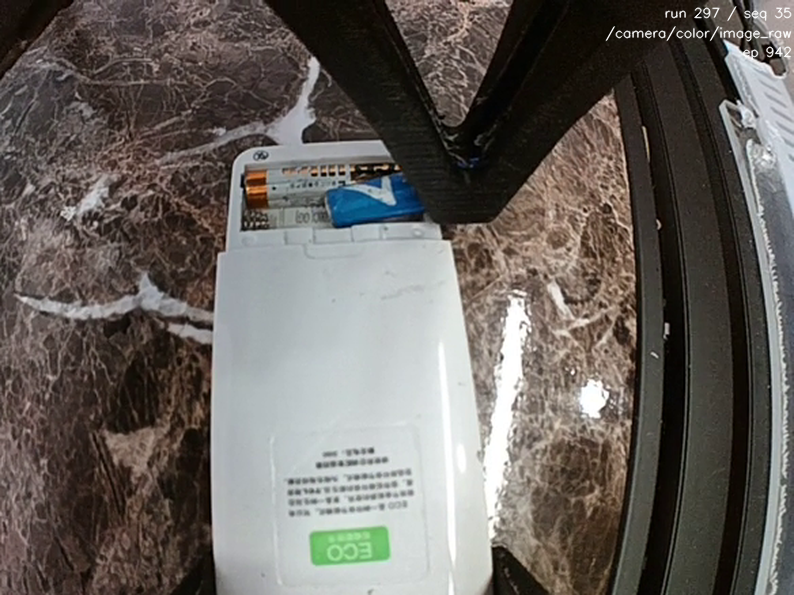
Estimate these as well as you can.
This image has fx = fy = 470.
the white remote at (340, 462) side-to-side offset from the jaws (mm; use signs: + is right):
-4
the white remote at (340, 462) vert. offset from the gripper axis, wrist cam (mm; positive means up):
+28
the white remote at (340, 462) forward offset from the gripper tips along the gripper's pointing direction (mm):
6
